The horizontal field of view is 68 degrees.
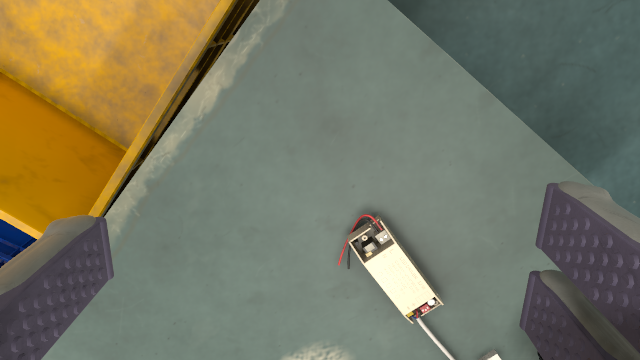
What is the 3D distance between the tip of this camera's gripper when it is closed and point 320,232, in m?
0.328

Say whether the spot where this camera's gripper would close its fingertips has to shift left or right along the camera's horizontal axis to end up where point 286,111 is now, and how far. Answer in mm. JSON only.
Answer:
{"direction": "left", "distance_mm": 30}

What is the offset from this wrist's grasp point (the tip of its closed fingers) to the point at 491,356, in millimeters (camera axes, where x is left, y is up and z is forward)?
(-179, -164, 367)

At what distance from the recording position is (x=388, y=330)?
49.3cm

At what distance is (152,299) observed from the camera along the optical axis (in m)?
0.478

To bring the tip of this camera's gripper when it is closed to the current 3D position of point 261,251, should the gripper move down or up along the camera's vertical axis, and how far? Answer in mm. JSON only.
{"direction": "down", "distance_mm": 49}

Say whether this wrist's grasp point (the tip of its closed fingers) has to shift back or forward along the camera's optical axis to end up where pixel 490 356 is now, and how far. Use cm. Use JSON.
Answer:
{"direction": "forward", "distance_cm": 36.8}

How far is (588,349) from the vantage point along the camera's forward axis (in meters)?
0.104

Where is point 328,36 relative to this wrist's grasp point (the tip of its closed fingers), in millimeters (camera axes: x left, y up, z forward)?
(-7, 141, 268)

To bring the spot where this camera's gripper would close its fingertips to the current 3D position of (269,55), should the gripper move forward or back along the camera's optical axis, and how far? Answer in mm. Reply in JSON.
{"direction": "forward", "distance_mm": 273}

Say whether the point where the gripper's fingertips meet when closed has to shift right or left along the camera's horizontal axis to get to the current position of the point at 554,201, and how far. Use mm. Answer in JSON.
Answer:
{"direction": "right", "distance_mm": 59}

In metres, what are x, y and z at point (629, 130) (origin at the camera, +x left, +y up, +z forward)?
(-0.815, 0.130, 1.248)

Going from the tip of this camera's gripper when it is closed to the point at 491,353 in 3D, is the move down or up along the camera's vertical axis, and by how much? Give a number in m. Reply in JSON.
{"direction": "down", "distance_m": 0.162}

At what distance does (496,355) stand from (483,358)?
0.014 metres

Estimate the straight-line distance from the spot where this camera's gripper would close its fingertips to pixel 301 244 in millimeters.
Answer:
334

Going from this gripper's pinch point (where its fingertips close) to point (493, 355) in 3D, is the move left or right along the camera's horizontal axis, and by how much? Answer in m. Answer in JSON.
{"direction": "right", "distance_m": 0.181}

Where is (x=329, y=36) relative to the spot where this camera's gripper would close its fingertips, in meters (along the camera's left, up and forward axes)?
(-0.008, 0.141, 0.268)

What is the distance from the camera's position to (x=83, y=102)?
760mm
